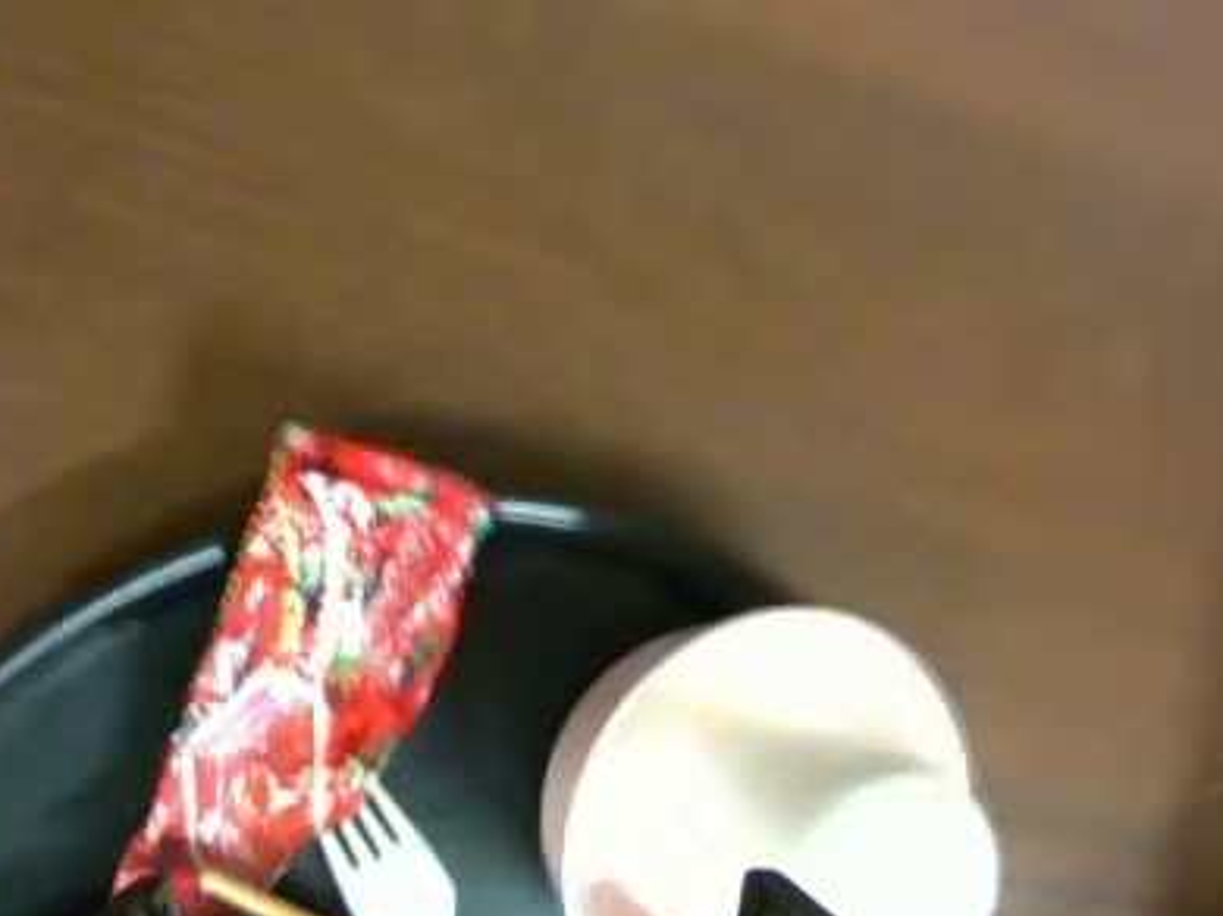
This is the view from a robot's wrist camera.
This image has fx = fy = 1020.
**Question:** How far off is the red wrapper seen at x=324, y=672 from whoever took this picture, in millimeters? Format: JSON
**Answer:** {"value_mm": 252}

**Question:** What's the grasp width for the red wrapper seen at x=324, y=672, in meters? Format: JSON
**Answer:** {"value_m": 0.054}

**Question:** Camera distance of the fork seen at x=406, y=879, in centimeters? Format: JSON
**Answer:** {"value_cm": 27.4}

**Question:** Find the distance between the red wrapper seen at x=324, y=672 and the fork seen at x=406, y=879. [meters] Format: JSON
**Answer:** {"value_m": 0.065}

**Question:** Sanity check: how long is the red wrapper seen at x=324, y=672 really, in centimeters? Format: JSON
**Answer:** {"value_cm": 11.3}

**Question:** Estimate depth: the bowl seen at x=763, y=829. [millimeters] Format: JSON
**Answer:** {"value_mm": 247}

